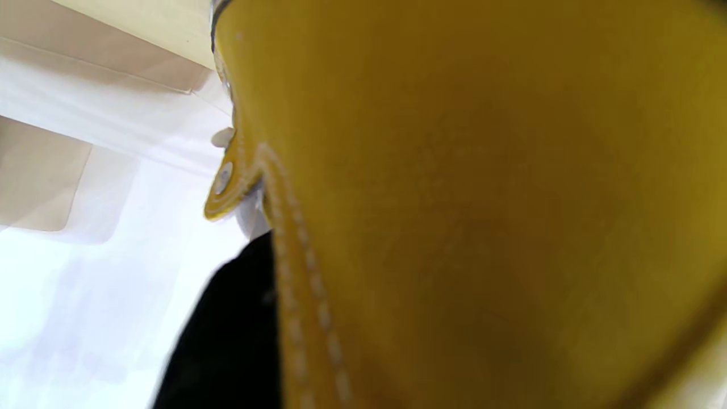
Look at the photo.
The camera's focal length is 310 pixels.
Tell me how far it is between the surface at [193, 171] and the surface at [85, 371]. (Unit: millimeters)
337 mm

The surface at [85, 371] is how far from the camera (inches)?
17.9 in

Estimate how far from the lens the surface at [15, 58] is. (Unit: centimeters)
37.4 cm

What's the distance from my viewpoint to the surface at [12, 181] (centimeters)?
39.3 cm

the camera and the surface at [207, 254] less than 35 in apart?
Yes

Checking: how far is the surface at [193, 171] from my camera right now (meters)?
0.474 m

